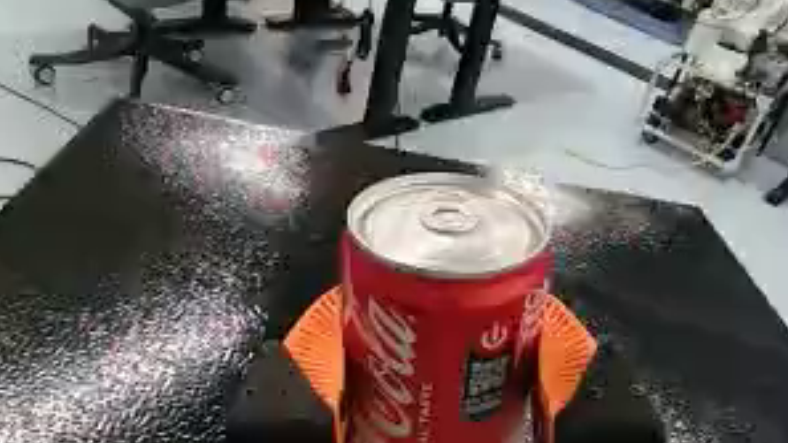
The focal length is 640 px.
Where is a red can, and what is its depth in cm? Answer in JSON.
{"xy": [444, 253], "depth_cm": 15.4}
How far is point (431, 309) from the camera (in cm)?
15.0
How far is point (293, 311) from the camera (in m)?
0.325
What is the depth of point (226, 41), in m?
2.833
